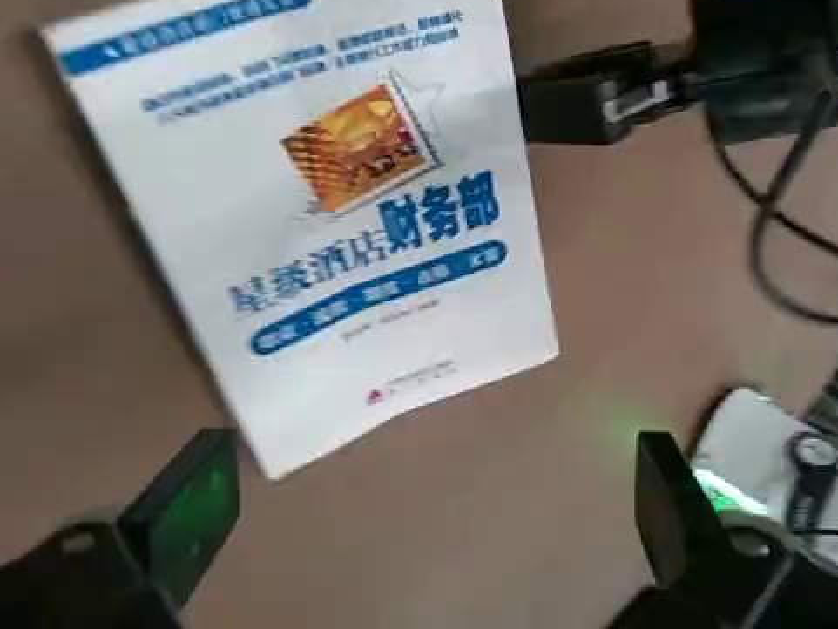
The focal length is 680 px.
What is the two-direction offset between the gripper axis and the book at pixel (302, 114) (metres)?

The planar move that aligns the end effector with the book at pixel (302, 114) is 0.065 metres to the left and 0.078 metres up.

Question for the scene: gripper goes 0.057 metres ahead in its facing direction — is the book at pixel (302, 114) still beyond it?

Yes.

